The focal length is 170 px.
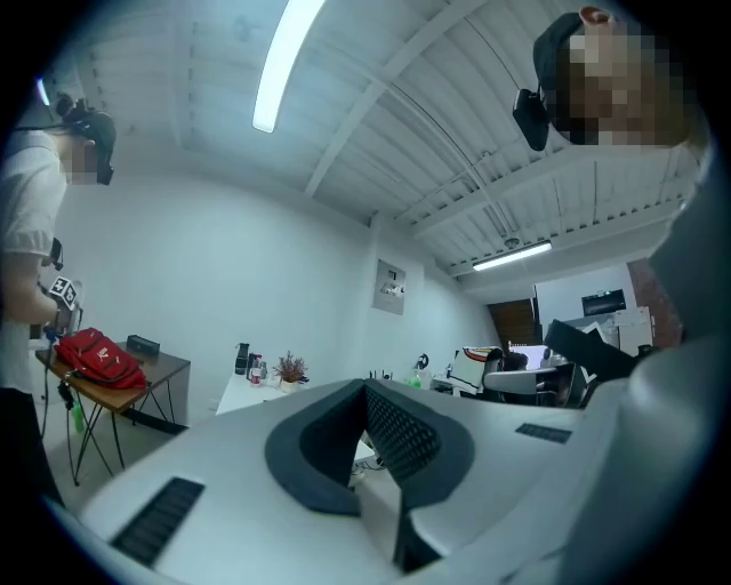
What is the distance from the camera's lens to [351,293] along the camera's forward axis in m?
2.270

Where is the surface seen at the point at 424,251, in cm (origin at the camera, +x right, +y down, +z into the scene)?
(108.3, -77.4, 308.3)

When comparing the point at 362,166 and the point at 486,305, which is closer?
the point at 362,166

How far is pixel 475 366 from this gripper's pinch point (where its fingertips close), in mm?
1527

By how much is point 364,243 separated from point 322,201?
0.879m

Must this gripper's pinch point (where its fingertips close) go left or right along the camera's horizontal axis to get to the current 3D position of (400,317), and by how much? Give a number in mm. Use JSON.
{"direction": "right", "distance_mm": 471}

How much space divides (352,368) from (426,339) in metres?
1.686

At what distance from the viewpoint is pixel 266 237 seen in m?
1.755

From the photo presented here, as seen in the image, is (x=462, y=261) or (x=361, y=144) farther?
(x=462, y=261)

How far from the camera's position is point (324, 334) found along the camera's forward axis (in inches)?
77.37

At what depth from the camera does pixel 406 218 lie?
2.722 m

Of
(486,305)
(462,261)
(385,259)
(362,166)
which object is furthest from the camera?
(486,305)

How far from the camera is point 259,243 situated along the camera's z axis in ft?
5.574

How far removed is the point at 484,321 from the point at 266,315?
237.87 inches

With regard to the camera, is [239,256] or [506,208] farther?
[506,208]

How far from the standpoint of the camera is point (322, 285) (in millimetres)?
2059

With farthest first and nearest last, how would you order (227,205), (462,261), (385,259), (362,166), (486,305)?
(486,305)
(462,261)
(385,259)
(362,166)
(227,205)

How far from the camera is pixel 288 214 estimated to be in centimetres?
194.2

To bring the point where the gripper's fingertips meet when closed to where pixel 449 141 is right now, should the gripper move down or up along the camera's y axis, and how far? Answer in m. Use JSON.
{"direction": "up", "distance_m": 1.485}

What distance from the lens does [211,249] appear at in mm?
1394

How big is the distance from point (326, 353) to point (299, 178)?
2.347m

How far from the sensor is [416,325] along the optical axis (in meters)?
2.552

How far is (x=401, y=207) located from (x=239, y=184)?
2.249m

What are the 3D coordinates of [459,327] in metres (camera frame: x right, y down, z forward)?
(2.282, 0.829, 3.882)

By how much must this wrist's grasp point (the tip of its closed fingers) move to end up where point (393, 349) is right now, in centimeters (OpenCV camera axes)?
(35.3, 68.3, 210.0)

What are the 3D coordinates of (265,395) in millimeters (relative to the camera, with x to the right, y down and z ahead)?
(-679, 694, 973)

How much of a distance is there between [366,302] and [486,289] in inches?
145.40
